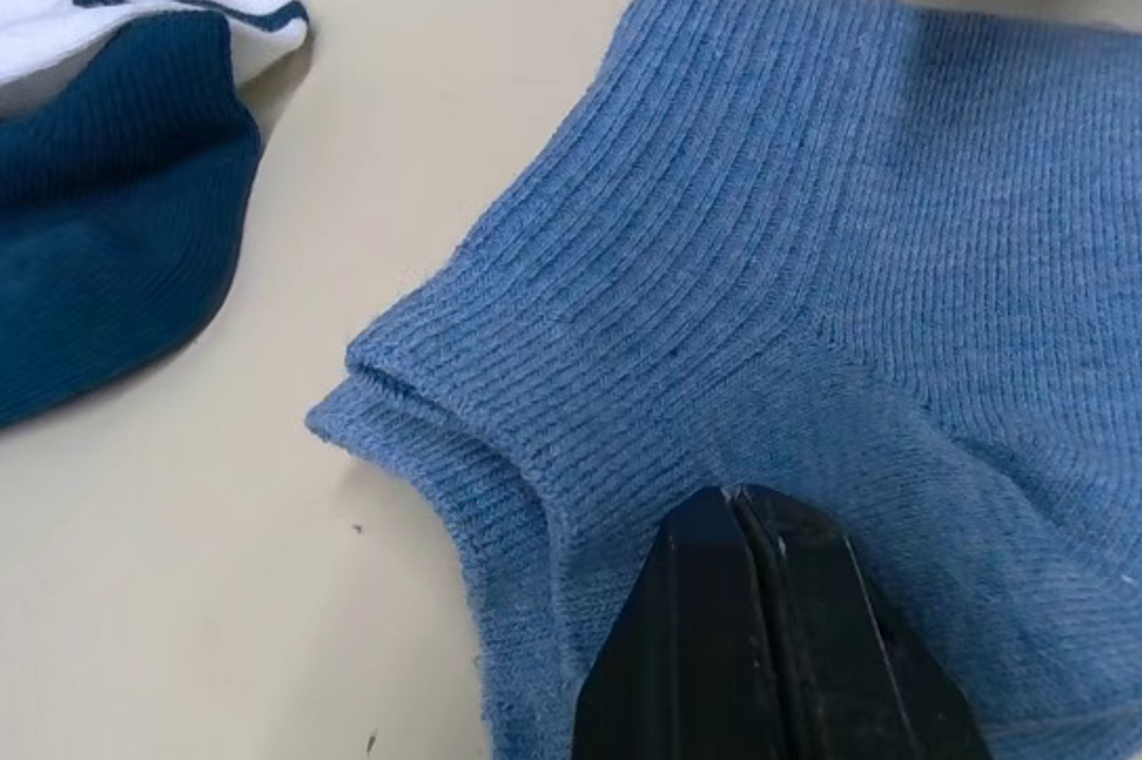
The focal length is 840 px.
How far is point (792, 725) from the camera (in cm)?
5.9
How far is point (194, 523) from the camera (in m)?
0.12
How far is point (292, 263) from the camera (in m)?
0.14
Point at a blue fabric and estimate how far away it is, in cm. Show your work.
Position in the image: (122, 181)
Edges: (124, 28), (124, 372)
Size in pixels = 372 - 28 = 344 px
Real size ≈ 5.7 cm
Distance from the camera = focal length * real size / size in pixels = 840 * 5.7 / 344 = 13.9 cm
